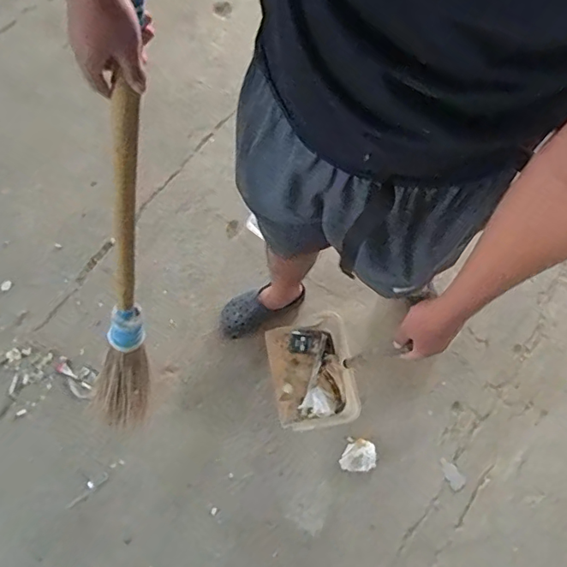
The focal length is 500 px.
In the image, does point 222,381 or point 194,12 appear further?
point 194,12

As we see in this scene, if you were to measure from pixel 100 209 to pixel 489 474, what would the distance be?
1323 mm

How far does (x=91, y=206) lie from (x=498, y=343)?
1.253 meters

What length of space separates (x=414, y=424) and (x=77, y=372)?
3.076ft

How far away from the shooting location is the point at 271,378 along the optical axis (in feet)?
4.558

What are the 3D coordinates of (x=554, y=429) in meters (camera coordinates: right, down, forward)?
(0.737, 0.397, 1.366)

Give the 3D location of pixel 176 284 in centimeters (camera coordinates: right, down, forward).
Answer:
(-31.0, 0.4, 144.8)

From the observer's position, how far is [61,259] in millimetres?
1451

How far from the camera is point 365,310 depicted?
142.2cm

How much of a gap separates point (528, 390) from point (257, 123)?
1.172m

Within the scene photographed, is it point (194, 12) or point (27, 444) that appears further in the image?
point (194, 12)

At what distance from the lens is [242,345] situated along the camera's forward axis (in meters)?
1.415

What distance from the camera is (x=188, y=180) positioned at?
1541mm

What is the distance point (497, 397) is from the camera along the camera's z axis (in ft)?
4.604

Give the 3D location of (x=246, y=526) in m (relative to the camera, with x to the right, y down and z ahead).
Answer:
(-0.096, 0.623, 1.289)

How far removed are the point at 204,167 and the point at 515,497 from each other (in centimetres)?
127.8

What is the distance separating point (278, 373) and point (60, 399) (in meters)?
0.594

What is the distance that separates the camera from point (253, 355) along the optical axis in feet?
4.643

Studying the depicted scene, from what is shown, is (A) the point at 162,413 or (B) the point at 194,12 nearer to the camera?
(A) the point at 162,413

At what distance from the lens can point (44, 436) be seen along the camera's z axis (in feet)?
4.330

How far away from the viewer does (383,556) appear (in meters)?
1.287
